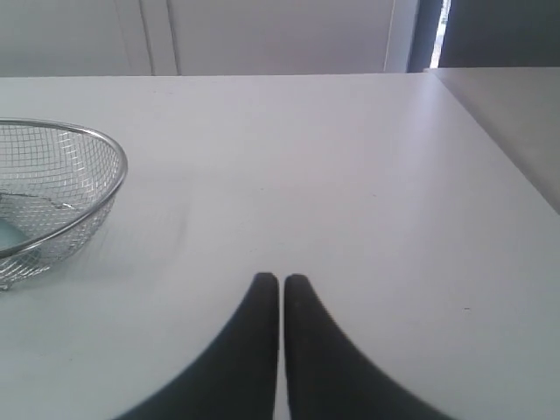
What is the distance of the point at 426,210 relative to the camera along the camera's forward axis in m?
0.412

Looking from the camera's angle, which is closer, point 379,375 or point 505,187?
point 379,375

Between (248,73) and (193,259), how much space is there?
88.6 centimetres

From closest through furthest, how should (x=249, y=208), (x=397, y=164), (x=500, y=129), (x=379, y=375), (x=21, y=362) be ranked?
(x=379, y=375), (x=21, y=362), (x=249, y=208), (x=397, y=164), (x=500, y=129)

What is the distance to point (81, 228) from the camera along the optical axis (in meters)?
0.322

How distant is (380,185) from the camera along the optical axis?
0.445 m

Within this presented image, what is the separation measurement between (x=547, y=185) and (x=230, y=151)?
33.9 centimetres

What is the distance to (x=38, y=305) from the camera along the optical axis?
0.322 m

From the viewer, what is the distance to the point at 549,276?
1.114ft

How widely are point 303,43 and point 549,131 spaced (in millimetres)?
720

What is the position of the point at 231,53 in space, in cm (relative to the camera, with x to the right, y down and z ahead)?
(-12.5, -36.1, 113.4)

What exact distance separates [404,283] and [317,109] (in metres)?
0.324

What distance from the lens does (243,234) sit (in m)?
0.386

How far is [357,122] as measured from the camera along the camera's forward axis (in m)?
0.565

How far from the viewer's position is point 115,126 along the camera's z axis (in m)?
0.562

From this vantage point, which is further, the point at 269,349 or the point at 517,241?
the point at 517,241

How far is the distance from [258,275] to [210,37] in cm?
109.3

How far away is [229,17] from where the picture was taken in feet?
3.551

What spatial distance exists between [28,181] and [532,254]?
0.470 m

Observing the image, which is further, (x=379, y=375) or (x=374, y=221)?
(x=374, y=221)

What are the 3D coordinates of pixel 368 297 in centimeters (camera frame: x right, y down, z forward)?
(6.7, 8.0, 32.5)

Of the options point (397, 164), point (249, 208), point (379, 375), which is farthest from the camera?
point (397, 164)

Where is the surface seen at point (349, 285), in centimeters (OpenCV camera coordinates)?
(5.5, 7.3, 33.5)
